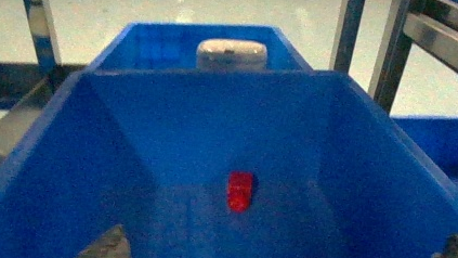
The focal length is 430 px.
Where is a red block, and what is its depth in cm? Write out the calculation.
Position in the image: (240, 191)
Endpoints: (238, 212), (241, 172)
Size in the image = √((241 − 238)² + (212 − 172)²) = 40 px
True size ≈ 5.7 cm
Distance from the camera = focal length × true size / size in the image = 430 × 5.7 / 40 = 61.3 cm
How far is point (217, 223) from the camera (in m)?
0.559
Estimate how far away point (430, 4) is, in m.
0.892
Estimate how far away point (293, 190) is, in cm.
63.0
